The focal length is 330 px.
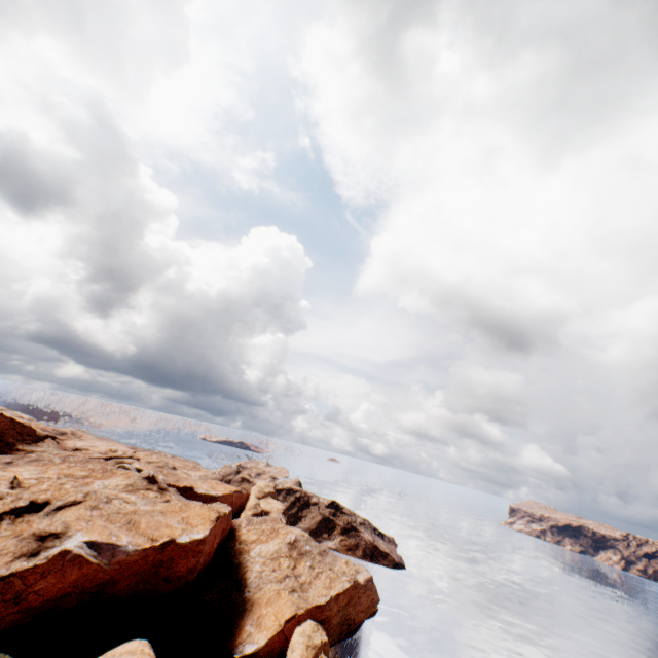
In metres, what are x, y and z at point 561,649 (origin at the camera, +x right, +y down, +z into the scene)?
(41.08, 56.49, 58.03)

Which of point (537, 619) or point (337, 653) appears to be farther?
point (537, 619)

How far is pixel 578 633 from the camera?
65938 mm

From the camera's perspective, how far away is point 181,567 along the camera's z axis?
3809 cm

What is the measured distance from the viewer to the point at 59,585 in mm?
26906

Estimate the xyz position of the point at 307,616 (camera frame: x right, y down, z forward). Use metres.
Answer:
(-2.51, 34.23, 39.19)

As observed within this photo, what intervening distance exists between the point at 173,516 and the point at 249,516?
30.4 metres

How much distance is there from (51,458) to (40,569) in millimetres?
35874

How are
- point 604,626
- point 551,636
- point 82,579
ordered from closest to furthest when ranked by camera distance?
point 82,579
point 551,636
point 604,626

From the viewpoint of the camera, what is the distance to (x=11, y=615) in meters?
24.8

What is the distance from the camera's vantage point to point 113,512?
39.5 meters

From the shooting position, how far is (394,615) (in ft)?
181

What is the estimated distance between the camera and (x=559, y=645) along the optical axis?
59.4m

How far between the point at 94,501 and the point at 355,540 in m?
61.6

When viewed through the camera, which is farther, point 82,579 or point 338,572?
point 338,572

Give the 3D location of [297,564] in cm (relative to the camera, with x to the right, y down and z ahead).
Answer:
(-482, 3629, 5059)

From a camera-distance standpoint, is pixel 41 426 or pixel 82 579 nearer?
pixel 82 579

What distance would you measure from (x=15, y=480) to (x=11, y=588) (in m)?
22.3

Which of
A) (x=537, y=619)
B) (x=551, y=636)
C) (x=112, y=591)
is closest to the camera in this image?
(x=112, y=591)

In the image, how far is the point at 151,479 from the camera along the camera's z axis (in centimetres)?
5591

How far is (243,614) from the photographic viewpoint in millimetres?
40031

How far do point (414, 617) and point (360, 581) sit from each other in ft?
61.6

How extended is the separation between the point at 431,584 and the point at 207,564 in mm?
52615
